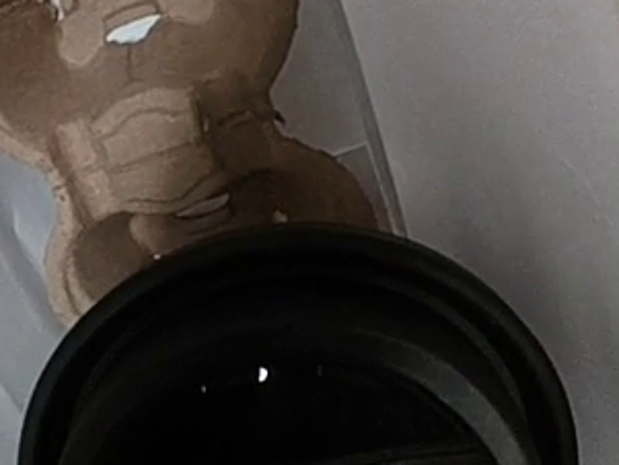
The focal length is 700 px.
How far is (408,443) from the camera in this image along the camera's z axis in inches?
3.46

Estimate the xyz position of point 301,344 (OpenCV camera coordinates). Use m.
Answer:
(-0.001, 0.014, 0.085)

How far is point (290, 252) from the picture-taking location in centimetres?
9.5

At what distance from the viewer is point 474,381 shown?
8.7 centimetres

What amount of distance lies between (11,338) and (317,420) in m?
0.187

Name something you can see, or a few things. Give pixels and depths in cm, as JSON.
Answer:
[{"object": "takeout coffee", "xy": [301, 441], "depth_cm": 8.8}]

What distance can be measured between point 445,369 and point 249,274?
1.15 inches

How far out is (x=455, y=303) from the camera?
98 millimetres

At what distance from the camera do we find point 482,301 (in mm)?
98

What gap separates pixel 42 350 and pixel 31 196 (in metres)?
0.058

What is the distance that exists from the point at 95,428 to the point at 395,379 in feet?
0.127

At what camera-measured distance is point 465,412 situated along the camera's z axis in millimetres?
85

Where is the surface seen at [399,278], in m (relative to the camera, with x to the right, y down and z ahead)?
(0.013, 0.007, 0.098)

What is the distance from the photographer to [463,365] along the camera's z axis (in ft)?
0.291

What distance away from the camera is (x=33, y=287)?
0.241 meters
